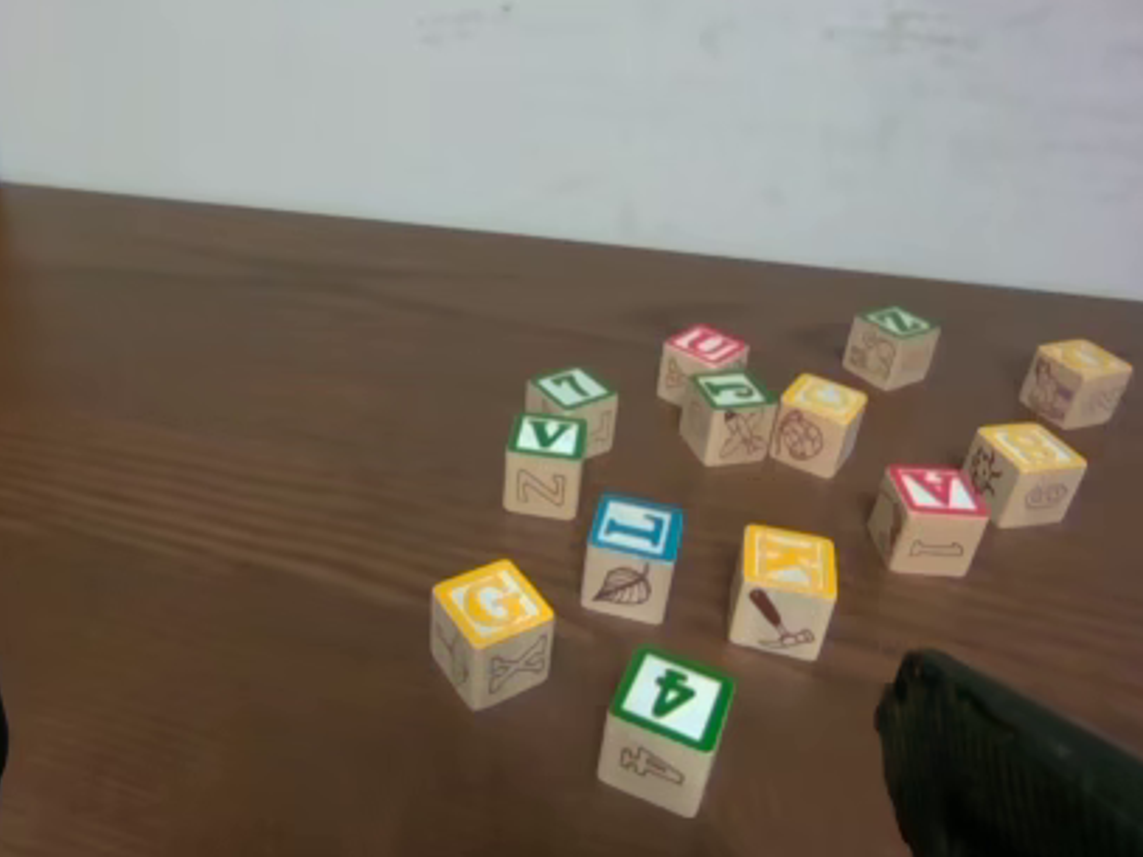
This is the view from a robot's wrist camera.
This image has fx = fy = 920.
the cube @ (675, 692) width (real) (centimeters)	3.0
